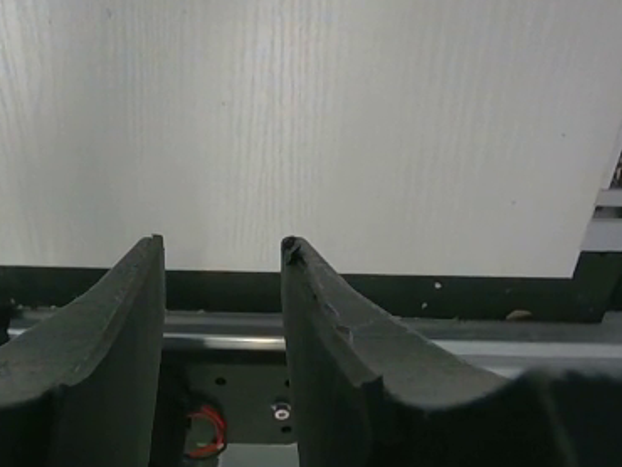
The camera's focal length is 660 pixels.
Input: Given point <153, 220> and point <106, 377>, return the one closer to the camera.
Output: point <106, 377>
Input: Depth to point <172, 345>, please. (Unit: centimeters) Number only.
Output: 37.3
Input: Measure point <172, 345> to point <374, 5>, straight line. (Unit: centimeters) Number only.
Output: 21.5
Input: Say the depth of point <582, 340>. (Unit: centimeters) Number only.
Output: 40.2
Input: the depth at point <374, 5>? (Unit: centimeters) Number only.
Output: 27.6
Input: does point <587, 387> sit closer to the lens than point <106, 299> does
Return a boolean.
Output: True
